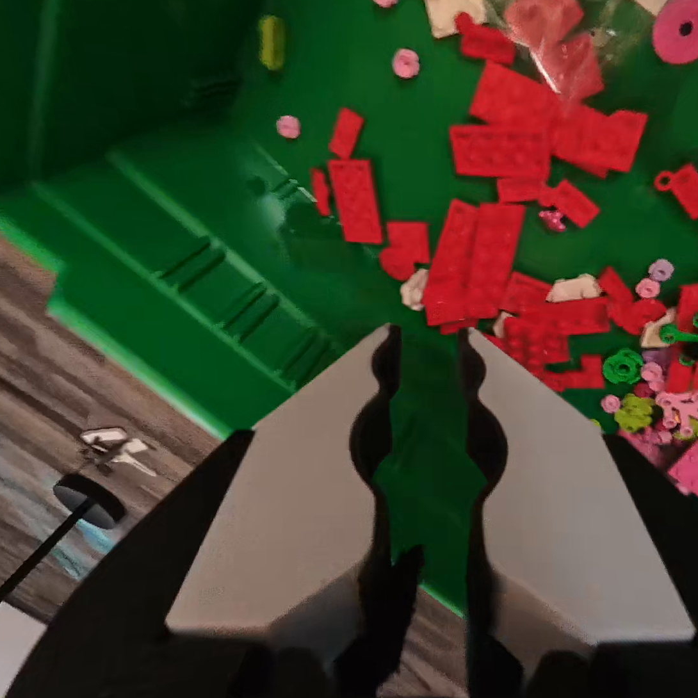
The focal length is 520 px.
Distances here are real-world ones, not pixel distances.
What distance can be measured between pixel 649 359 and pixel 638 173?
0.238 ft

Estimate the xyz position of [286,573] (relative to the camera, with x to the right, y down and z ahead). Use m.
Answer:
(-0.008, 0.031, 0.070)

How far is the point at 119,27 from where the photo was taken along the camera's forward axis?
147 millimetres

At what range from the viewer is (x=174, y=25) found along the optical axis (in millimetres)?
161

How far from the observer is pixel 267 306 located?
0.609 ft

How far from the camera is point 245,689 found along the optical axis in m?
0.061

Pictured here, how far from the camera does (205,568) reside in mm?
72

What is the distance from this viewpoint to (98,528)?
3282 millimetres

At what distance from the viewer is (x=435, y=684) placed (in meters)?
2.692

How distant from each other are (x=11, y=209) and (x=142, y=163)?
0.042m

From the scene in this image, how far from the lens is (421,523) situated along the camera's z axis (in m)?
0.176

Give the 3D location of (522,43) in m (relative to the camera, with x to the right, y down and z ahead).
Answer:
(0.051, -0.086, 0.147)

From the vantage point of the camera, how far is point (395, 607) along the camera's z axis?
0.134 metres

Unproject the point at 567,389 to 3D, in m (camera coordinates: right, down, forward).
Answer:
(0.098, 0.019, 0.216)
